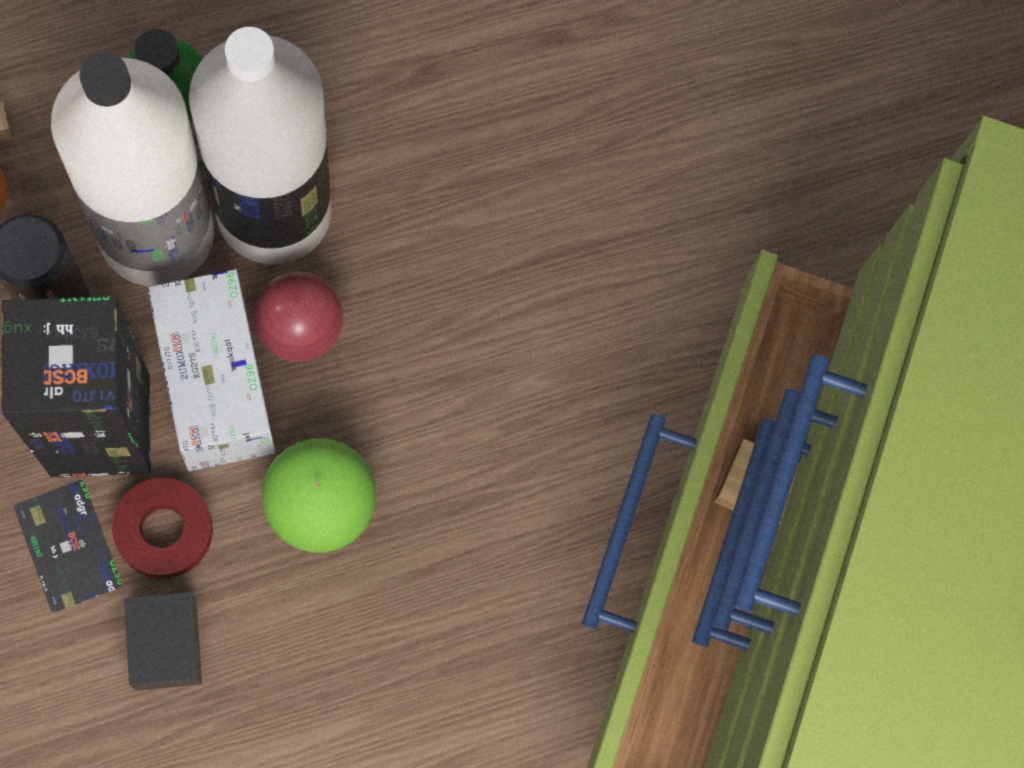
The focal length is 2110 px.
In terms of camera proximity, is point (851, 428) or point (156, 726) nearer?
point (851, 428)

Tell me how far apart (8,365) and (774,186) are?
616mm

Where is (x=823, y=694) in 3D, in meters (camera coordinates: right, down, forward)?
(0.166, 0.165, 1.124)

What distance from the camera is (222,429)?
1.50 meters

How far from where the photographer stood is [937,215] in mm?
1212

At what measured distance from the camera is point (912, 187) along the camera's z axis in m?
1.65

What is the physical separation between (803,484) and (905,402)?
0.19 meters

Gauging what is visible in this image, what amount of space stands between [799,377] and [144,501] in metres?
0.48

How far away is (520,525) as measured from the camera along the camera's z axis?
156.9cm

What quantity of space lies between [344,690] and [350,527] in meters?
0.12

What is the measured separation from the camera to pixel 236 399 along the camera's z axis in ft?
4.93

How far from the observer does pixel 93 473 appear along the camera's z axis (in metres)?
1.55

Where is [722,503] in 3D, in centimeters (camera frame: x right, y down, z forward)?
(14.7, 8.3, 147.1)

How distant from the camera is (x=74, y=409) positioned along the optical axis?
1357mm

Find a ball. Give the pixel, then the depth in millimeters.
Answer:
[298,316], 1529 millimeters

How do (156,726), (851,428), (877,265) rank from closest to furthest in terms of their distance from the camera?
(851,428)
(877,265)
(156,726)

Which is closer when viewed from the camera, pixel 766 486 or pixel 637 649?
pixel 766 486

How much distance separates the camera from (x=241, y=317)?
1.52 metres

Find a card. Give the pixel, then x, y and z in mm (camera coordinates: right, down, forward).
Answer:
(67, 546), at (-325, 119, 1544)
